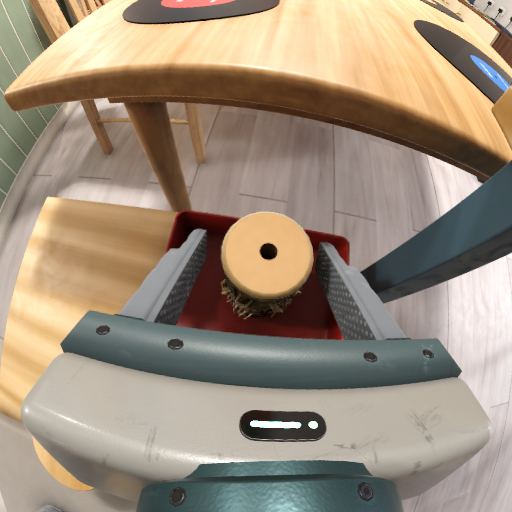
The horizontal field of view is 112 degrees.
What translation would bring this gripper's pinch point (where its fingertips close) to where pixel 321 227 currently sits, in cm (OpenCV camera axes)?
(23.2, -9.8, 72.0)

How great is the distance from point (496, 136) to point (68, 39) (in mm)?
425

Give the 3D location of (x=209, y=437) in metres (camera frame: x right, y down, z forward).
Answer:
(-0.009, 0.037, 0.044)

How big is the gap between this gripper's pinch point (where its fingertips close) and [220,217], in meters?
0.072

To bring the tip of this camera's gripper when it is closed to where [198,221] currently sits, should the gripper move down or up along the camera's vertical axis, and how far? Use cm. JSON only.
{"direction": "up", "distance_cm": 3.2}

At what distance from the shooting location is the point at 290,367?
67 mm

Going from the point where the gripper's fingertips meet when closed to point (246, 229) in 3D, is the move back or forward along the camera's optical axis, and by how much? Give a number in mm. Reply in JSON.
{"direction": "back", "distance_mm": 45}

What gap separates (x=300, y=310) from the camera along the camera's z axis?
0.274 metres

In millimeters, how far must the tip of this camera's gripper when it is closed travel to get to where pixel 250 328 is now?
98

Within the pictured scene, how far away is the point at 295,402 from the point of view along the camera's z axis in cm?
5.5

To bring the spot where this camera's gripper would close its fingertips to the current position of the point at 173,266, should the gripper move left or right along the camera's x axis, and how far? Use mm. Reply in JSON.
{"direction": "left", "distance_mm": 49}

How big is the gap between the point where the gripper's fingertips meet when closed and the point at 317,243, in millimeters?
96

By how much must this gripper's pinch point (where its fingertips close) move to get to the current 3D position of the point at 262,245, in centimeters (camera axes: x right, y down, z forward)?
(-0.1, -0.1, -4.7)

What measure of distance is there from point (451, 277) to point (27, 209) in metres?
1.427

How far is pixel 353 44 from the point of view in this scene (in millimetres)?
159

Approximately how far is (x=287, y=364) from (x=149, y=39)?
23.4 centimetres

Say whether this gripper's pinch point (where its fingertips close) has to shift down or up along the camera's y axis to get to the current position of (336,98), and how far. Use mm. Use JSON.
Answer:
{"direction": "up", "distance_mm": 95}

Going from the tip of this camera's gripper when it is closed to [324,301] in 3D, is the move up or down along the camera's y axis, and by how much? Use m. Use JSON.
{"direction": "down", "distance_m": 0.055}

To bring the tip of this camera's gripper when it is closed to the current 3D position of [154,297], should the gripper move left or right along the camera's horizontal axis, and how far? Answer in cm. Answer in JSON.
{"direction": "left", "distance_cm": 4.9}

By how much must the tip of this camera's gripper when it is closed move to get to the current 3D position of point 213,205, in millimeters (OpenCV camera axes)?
(-158, -177, 720)
